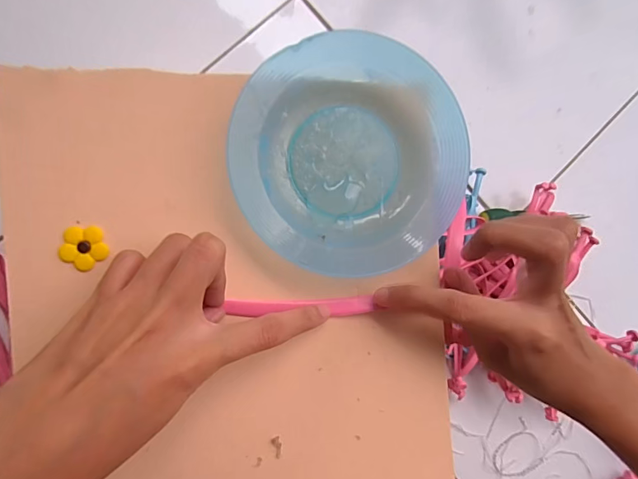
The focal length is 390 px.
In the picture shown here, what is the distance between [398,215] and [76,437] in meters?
0.186

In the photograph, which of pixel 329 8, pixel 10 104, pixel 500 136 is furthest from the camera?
pixel 500 136

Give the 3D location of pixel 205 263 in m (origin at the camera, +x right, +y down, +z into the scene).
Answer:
(-0.051, 0.011, 0.176)

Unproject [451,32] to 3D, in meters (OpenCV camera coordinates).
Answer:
(0.175, -0.274, 0.526)

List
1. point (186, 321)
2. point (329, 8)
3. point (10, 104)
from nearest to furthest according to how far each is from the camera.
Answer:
point (186, 321) → point (10, 104) → point (329, 8)

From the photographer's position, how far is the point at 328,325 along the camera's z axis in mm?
232

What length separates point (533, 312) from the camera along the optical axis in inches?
7.78

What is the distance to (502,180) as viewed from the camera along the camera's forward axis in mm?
552

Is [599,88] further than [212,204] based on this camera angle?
Yes

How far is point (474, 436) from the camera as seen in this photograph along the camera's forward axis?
1.625 ft

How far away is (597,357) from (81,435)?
26.0cm

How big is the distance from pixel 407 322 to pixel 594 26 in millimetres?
528

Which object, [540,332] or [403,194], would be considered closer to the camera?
[540,332]

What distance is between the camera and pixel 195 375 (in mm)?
173

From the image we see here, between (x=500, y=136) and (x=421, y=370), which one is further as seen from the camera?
(x=500, y=136)

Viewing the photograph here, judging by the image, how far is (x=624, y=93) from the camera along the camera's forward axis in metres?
0.540

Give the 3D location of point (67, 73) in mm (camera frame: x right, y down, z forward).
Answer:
(-136, -89, 210)

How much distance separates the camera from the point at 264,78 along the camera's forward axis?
0.209 m

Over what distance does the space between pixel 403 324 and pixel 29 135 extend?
0.231m

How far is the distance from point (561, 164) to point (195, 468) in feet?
1.802

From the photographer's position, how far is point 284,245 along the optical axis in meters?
0.209

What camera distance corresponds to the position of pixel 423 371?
235 mm

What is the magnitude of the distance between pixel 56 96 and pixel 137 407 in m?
0.167
